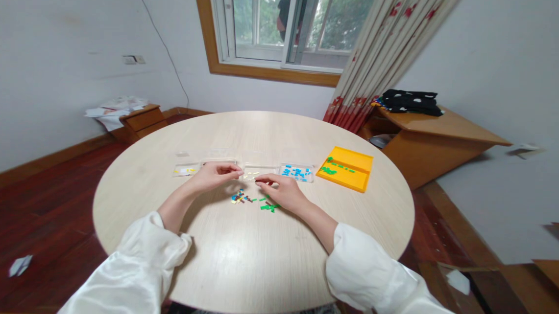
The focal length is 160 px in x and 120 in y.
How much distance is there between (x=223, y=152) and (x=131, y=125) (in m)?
1.409

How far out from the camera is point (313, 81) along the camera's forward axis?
5.225ft

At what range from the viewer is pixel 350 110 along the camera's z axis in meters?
1.645

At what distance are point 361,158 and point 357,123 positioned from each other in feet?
4.732

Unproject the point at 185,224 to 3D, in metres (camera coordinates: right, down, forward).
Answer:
(-0.184, 0.175, 0.292)

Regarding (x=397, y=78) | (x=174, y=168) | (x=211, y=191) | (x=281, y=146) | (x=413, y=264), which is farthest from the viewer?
(x=397, y=78)

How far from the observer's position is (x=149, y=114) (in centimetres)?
140.0

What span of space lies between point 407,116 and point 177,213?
162.9cm

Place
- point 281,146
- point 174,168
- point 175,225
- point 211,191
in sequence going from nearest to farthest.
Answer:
1. point 175,225
2. point 211,191
3. point 174,168
4. point 281,146

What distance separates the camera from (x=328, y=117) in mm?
1719

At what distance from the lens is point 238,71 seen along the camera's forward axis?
1.558m

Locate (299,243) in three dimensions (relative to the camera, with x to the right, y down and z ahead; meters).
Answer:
(0.035, 0.210, 0.293)

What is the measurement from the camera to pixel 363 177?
46.2 cm

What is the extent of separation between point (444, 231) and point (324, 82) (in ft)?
6.002

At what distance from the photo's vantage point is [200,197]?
33.9 cm

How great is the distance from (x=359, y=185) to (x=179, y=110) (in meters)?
2.758

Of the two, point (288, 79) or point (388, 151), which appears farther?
point (288, 79)

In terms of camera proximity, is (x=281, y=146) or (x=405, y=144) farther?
(x=405, y=144)

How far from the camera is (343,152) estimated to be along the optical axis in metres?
0.553

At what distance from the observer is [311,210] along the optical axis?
0.287 m

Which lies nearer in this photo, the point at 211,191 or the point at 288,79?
the point at 211,191

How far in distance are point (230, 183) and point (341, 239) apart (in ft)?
0.883

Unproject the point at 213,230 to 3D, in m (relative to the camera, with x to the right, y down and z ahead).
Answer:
(-0.126, 0.186, 0.290)
